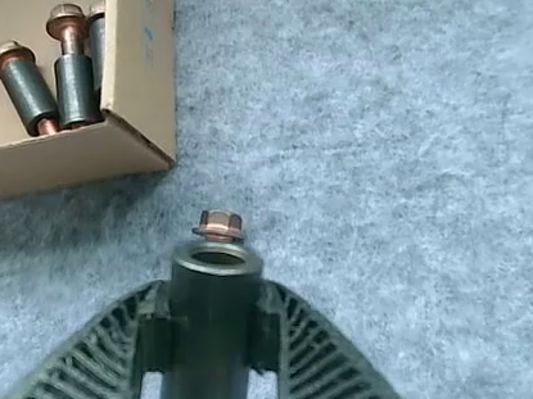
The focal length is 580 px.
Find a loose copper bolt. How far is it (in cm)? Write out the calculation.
Location: (218, 223)
Edge pixels: (199, 222), (241, 228)
Apparent size = √((241 - 199)² + (228 - 222)²) = 42 px
Actual size ≈ 1.6 cm
Distance = focal length · actual size / apparent size = 580 · 1.6 / 42 = 22.1 cm
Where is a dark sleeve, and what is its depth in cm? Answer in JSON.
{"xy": [209, 343], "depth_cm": 10.7}
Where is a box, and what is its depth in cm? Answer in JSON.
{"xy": [140, 22], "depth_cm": 22.6}
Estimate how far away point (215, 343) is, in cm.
10.7
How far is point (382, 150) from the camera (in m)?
0.215
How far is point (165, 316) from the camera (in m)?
0.110
